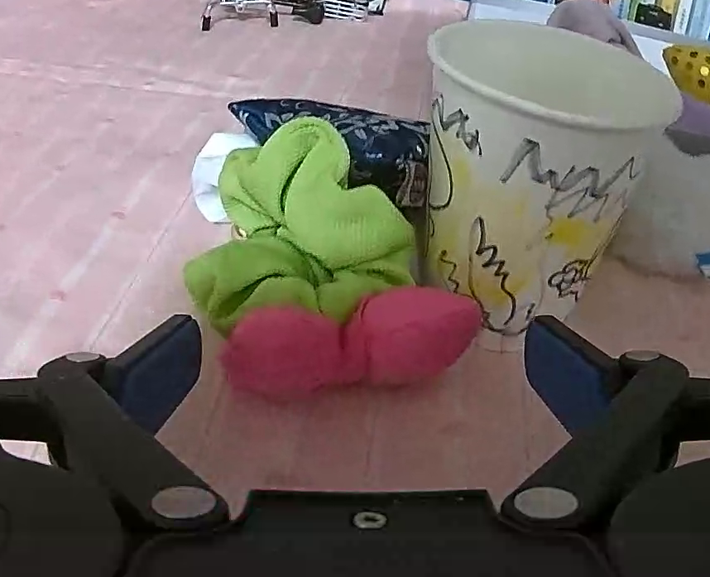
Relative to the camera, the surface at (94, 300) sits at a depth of 0.196 metres.
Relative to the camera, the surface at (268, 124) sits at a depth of 0.208 metres.
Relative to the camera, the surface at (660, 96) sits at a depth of 0.158 metres.
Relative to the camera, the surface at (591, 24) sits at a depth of 0.317 metres.
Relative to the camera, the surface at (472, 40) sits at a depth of 0.179 metres.
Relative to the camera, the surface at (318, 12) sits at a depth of 0.434 metres.
